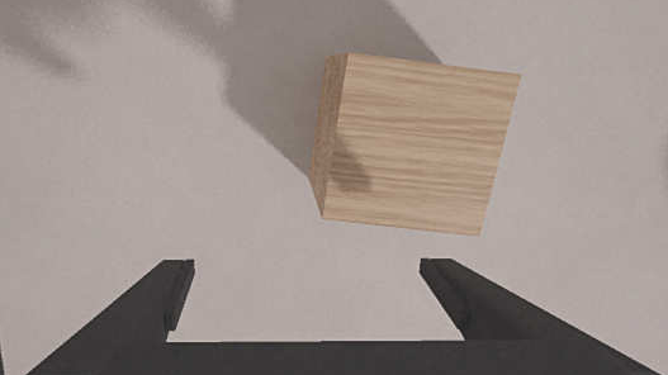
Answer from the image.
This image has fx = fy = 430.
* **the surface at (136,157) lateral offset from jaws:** Left by 3 in.
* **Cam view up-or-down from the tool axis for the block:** Up.
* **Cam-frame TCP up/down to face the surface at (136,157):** Up.
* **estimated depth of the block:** 5 in.
